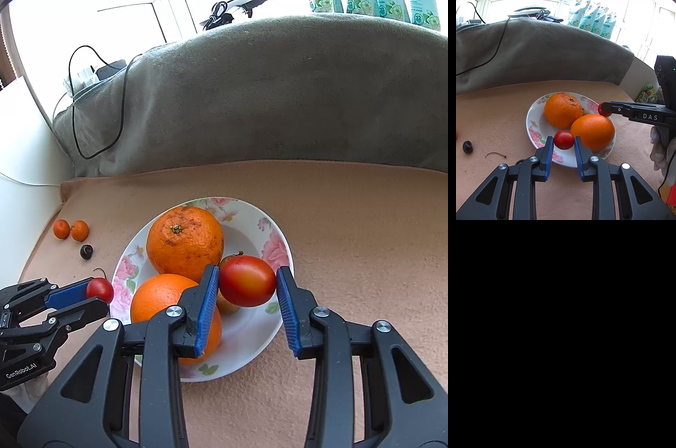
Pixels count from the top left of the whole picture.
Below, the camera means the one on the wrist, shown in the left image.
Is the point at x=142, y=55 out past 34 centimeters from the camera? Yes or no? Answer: no
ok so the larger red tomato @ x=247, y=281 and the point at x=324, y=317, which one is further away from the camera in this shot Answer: Out of the larger red tomato @ x=247, y=281 and the point at x=324, y=317, the one further from the camera is the larger red tomato @ x=247, y=281.
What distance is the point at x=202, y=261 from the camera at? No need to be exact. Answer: The photo places the point at x=202, y=261 at a depth of 17 centimeters.
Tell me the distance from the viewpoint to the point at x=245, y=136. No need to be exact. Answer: The camera sees the point at x=245, y=136 at a depth of 23 centimeters.
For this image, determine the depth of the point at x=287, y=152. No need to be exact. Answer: The z-distance from the camera to the point at x=287, y=152 is 24 centimeters.
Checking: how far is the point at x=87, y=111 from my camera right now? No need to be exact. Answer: The point at x=87, y=111 is at a depth of 27 centimeters.
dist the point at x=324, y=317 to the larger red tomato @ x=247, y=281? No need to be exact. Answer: The larger red tomato @ x=247, y=281 lies at a distance from the point at x=324, y=317 of about 5 centimeters.
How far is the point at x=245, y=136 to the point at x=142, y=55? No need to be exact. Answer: Between the point at x=245, y=136 and the point at x=142, y=55, the distance is 19 centimeters.
